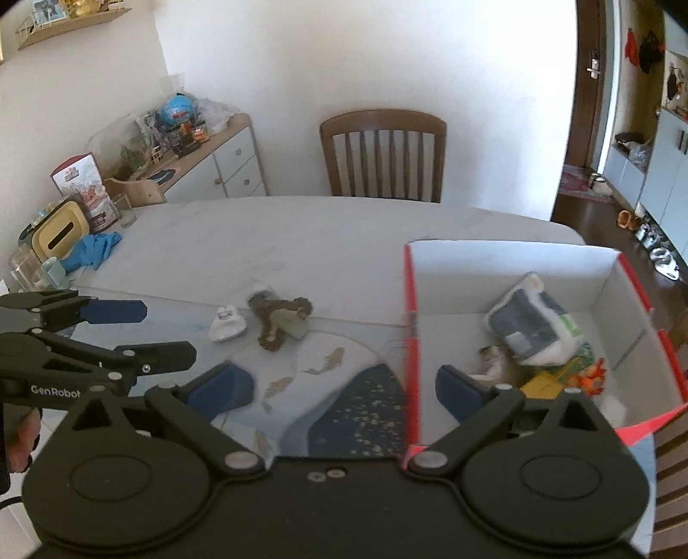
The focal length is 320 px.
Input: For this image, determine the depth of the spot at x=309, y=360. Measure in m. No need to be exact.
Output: Around 0.37 m.
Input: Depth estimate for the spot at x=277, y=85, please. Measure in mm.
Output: Approximately 1037 mm.
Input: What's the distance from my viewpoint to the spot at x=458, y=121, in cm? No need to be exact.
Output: The depth is 101 cm.
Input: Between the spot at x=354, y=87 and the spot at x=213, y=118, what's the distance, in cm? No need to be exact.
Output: That's roughly 55 cm.
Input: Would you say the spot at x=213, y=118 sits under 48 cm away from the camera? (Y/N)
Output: N.
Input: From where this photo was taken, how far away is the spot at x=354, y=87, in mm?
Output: 1000 mm or so.
